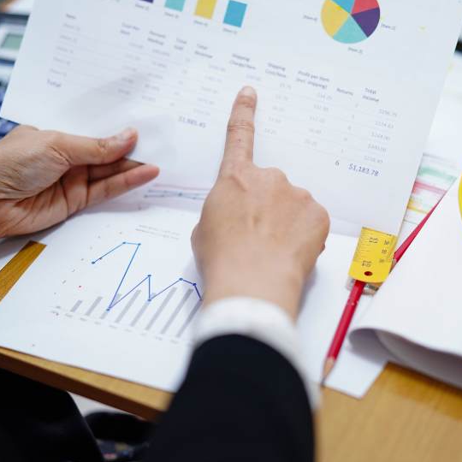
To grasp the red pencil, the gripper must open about 8 millimetres.
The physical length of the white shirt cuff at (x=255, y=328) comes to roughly 85 millimetres.
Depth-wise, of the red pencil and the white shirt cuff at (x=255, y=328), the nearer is the white shirt cuff.
